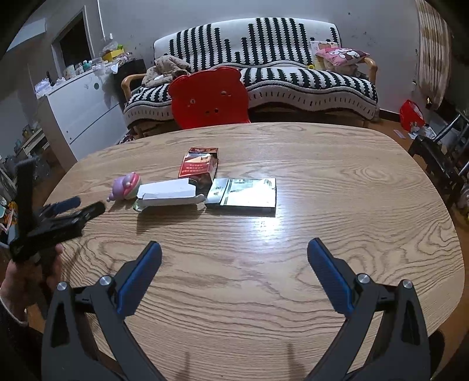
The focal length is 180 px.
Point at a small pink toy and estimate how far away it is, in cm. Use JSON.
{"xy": [126, 185], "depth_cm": 28.6}
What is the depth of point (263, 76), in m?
0.806
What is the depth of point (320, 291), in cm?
16.3
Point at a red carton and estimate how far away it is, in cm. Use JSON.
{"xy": [199, 164], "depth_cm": 29.9}
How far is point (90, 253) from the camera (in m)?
0.228
